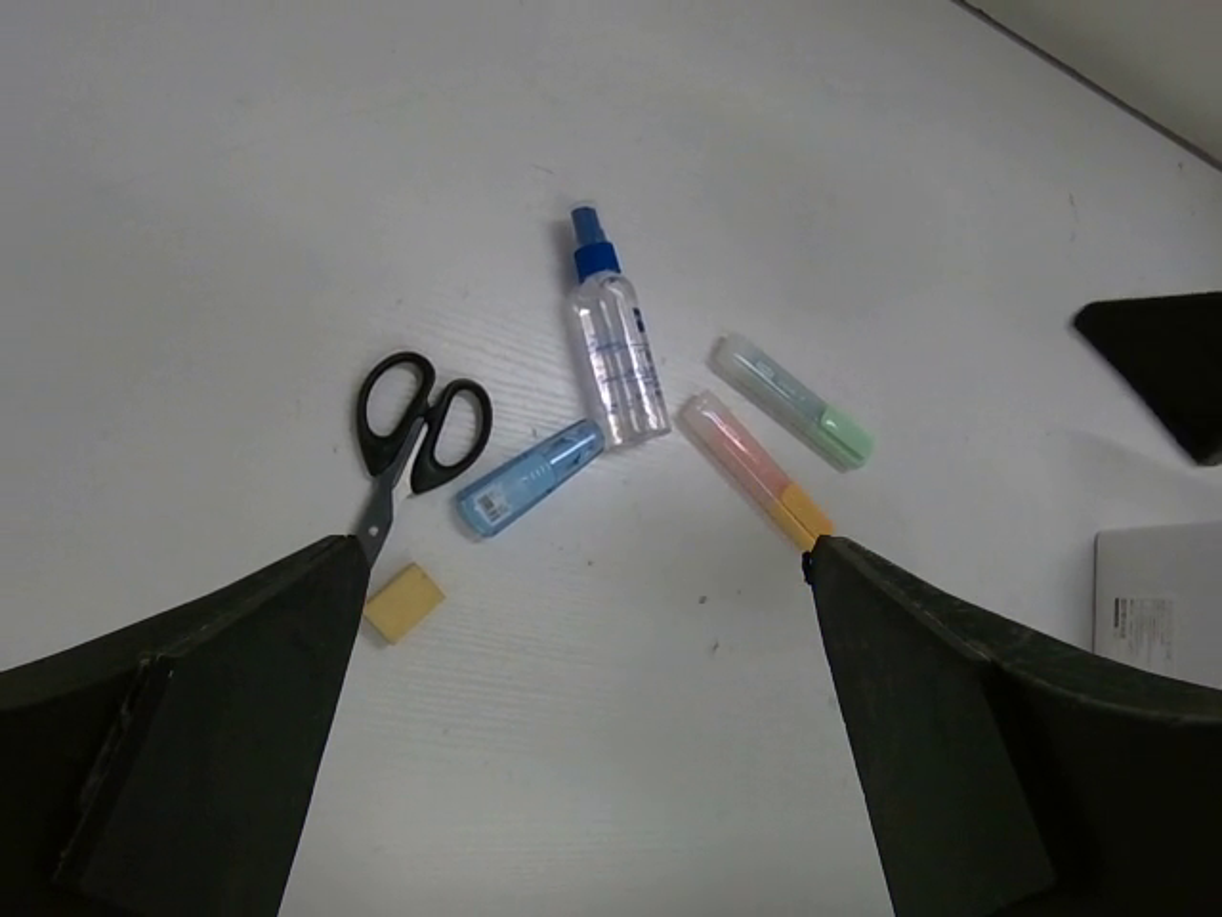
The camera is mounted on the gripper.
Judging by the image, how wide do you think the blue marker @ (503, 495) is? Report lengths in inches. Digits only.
0.9
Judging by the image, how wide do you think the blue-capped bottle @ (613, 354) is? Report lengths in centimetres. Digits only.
3.8
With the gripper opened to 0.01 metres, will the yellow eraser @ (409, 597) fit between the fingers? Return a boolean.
False
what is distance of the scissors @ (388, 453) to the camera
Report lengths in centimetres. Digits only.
34.9
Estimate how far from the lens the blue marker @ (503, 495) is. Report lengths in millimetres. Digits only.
361
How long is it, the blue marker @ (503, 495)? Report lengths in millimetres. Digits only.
84
